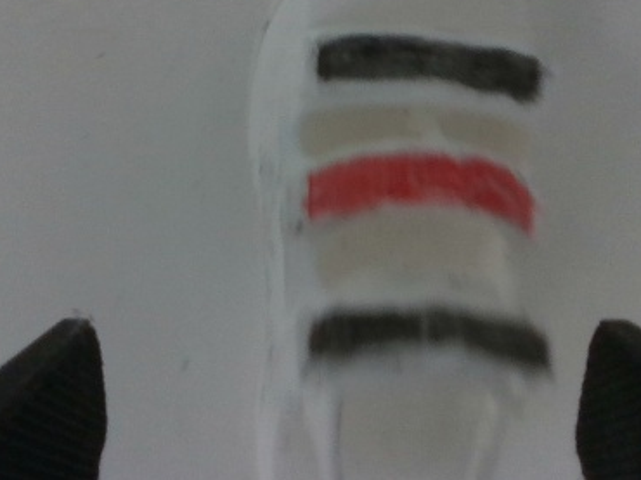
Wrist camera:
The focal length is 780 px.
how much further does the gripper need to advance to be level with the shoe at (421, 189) Close to 1 inch.
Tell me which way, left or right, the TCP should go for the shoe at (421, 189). My answer: right.
